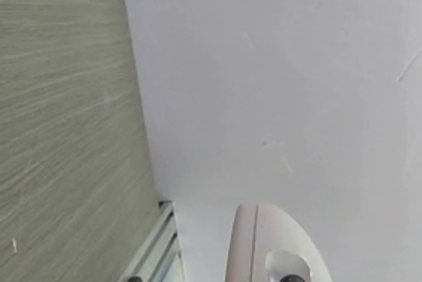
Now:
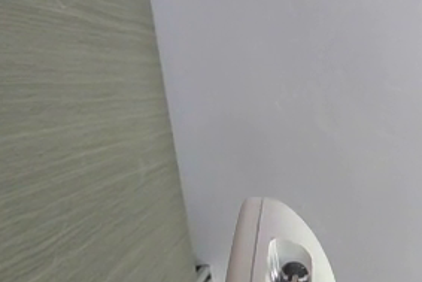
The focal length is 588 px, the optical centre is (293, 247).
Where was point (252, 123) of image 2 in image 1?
[219, 53]
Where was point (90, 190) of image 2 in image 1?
[54, 123]
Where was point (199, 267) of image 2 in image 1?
[161, 204]
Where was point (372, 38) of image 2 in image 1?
out of view
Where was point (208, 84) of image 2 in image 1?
[172, 9]
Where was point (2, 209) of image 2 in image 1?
out of view
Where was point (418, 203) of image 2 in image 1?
[386, 144]
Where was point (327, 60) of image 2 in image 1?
out of view
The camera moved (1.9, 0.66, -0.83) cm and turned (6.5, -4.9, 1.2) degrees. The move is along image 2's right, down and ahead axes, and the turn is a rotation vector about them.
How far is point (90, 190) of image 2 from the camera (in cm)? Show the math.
Match in image 1: (54, 123)
Lens distortion: small
Corrected for the turn = (54, 123) rotated by (-6.5, 4.9, -1.2) degrees = (112, 198)
Shift in x = 112 - 90 = 22 px
Pixels from centre = 112 - 293 = -181 px
Depth = (focal length × move right - pixels from centre × move ahead) / shift = (588 × 1.9 - (-181) × (-0.83)) / 22 = (1117.2 - 150.23) / 22 = 966.97 / 22 = 44.0 cm
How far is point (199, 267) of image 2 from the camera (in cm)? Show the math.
Match in image 1: (161, 204)
Lens distortion: small
Corrected for the turn = (161, 204) rotated by (-6.5, 4.9, -1.2) degrees = (213, 273)
Shift in x = 213 - 199 = 14 px
Pixels from centre = 213 - 293 = -80 px
Depth = (focal length × move right - pixels from centre × move ahead) / shift = (588 × 1.9 - (-80) × (-0.83)) / 14 = (1117.2 - 66.4) / 14 = 1050.8 / 14 = 75.1 cm
